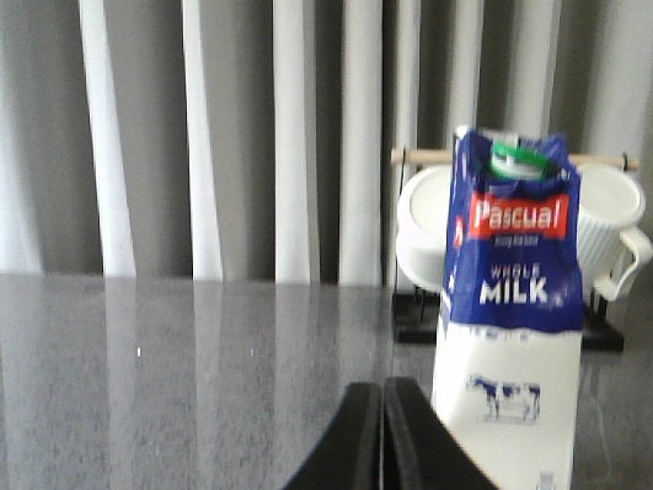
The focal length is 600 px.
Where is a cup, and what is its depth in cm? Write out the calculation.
Location: (613, 249)
Opposite edges: (614, 168), (614, 299)
Apparent span = 299 - 168 = 131 px
Real span: about 12.2 cm
Depth = focal length * real span / apparent span = 600 * 12.2 / 131 = 55.9 cm
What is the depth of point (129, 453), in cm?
38.5
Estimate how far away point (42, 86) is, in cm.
75.2
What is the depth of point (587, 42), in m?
0.724
